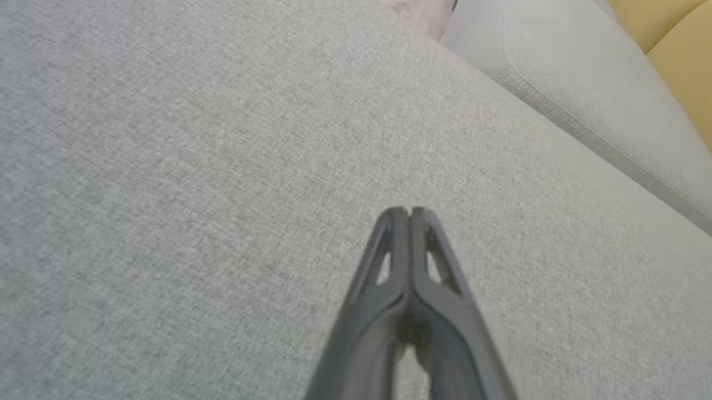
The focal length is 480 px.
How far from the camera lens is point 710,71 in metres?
1.125

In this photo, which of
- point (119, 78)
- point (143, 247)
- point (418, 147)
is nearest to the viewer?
point (143, 247)

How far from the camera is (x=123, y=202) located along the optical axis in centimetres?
16.6

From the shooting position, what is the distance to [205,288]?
0.160 meters

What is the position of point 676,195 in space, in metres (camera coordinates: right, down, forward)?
(0.458, -0.006, 0.636)

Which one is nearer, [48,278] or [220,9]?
[48,278]

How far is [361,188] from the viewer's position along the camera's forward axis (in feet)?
0.726

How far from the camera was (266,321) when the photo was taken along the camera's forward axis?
16.3 centimetres

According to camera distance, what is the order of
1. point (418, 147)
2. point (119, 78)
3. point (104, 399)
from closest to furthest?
point (104, 399)
point (119, 78)
point (418, 147)

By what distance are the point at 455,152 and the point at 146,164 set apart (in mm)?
169

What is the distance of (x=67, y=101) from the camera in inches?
7.16

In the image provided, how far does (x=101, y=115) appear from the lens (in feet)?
0.605

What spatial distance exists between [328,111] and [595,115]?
523 millimetres

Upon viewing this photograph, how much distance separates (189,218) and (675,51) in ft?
5.271

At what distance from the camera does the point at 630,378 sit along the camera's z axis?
0.223 metres

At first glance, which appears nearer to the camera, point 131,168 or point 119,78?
point 131,168

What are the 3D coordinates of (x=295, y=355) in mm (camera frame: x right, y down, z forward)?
(-19, 51, 160)

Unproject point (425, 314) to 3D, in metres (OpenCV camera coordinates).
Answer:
(0.011, 0.019, 0.077)

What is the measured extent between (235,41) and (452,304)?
215 millimetres

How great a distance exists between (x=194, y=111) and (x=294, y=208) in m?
0.060

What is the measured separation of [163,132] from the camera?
0.626 ft

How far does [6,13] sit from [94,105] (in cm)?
5.9

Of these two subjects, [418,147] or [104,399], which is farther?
[418,147]
